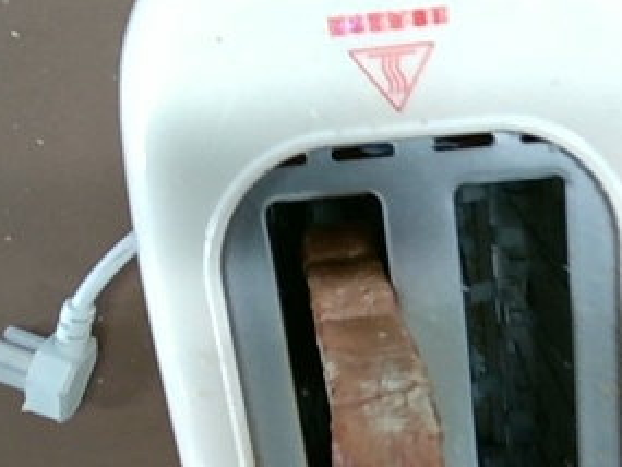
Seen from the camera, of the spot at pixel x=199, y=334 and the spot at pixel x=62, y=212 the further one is the spot at pixel x=62, y=212.
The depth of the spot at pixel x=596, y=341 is 0.190 metres.
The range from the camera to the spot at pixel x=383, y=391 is 0.146 metres.
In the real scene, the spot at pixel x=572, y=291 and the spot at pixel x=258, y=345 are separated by 0.074 metres, point to point.
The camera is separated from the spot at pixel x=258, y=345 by 0.197 metres.
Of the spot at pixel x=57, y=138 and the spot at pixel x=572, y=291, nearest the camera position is the spot at pixel x=572, y=291.
